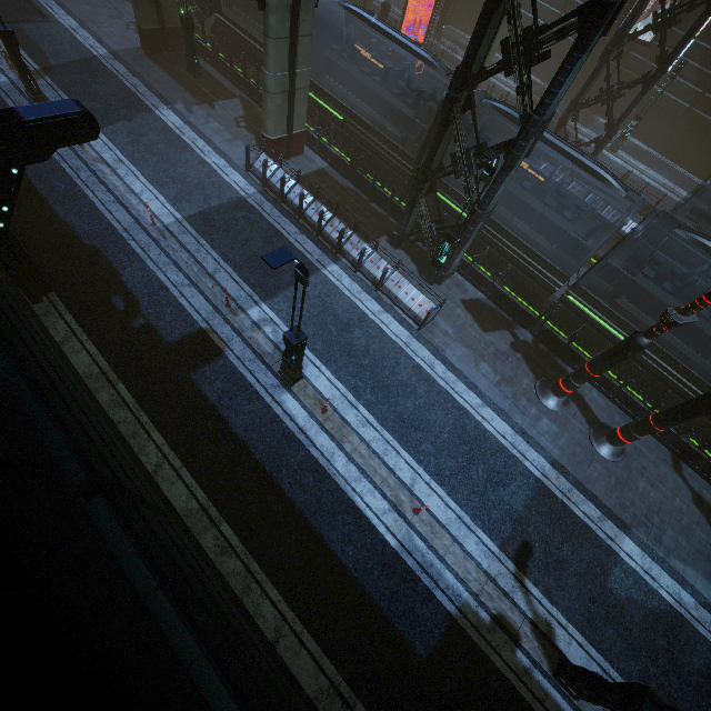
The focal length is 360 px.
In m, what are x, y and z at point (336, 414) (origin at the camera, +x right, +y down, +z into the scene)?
(-0.61, 1.87, 11.18)

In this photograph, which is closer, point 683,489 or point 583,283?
point 683,489

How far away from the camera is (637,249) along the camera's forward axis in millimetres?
17500

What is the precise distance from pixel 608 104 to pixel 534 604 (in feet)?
76.1

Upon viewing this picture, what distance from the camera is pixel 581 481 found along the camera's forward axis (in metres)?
11.9

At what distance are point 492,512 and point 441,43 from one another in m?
36.7

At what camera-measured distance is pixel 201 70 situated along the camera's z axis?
1980 centimetres

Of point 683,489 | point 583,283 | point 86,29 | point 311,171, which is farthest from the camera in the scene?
point 86,29

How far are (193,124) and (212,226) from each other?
7.04 meters

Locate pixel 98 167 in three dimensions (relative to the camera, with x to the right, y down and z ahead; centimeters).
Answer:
(-1041, -762, 1439)

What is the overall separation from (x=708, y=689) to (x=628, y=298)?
12910mm

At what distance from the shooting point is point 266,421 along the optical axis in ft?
34.9

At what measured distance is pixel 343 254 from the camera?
14609 millimetres

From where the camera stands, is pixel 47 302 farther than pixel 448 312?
No

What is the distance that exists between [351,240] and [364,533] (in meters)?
10.7

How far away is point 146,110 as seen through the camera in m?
16.9

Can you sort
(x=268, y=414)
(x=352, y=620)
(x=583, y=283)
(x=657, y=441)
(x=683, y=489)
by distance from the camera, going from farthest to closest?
(x=583, y=283) → (x=657, y=441) → (x=683, y=489) → (x=268, y=414) → (x=352, y=620)

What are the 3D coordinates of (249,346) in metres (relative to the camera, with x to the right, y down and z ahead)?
(-3.52, -0.31, 11.80)

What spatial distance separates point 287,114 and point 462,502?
55.4 feet

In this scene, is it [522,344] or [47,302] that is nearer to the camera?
[47,302]

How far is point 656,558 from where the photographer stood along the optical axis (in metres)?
11.0

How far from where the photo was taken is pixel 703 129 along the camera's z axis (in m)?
25.5

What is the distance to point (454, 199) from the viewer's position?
15.6 metres
